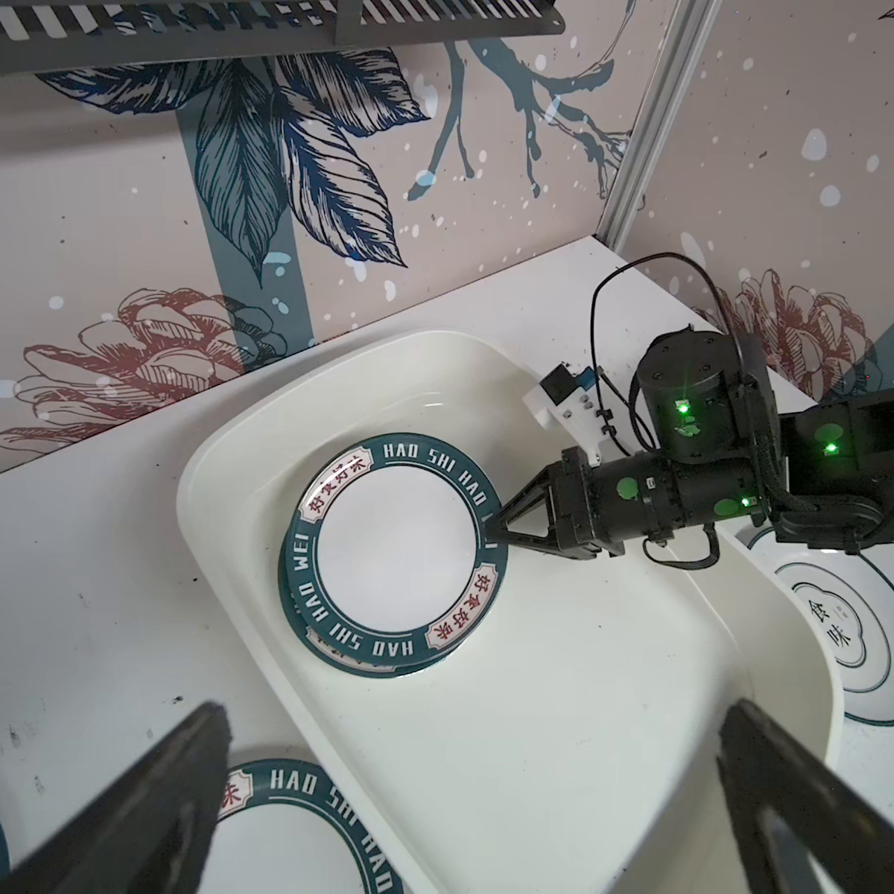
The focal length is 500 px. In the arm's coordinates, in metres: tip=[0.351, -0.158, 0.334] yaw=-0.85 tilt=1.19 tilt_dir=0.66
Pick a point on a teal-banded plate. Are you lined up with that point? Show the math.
Teal-banded plate: at (294, 842)
Going straight down, the gripper lands at: (405, 847)
Error right in the image ≈ -0.068 m
Error up in the image ≈ 0.009 m
Image right, in the arm's axes = (cos(yaw), sin(yaw)) = (cos(-0.85), sin(-0.85)) = (0.660, -0.751)
Image up, in the arm's axes = (-sin(yaw), cos(yaw)) = (0.751, 0.660)
Move = error right * image right + error up * image up = -0.068 * (0.660, -0.751) + 0.009 * (0.751, 0.660) = (-0.038, 0.057) m
Goal = tip + move = (0.351, -0.158) + (-0.038, 0.057) = (0.313, -0.101) m
Length of the move = sqrt((-0.038)^2 + 0.057^2) = 0.069 m
Lined up (within 0.02 m)? 0.069 >= 0.02, so no
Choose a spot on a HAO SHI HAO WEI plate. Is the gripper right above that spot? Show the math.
HAO SHI HAO WEI plate: at (394, 572)
Going straight down, the gripper lands at: (405, 847)
Error right in the image ≈ -0.020 m
Error up in the image ≈ 0.180 m
Image right, in the arm's axes = (cos(yaw), sin(yaw)) = (cos(-0.85), sin(-0.85)) = (0.660, -0.751)
Image up, in the arm's axes = (-sin(yaw), cos(yaw)) = (0.751, 0.660)
Move = error right * image right + error up * image up = -0.020 * (0.660, -0.751) + 0.180 * (0.751, 0.660) = (0.122, 0.134) m
Goal = tip + move = (0.351, -0.158) + (0.122, 0.134) = (0.473, -0.024) m
Length of the move = sqrt(0.122^2 + 0.134^2) = 0.181 m
Lined up (within 0.02 m)? 0.181 >= 0.02, so no
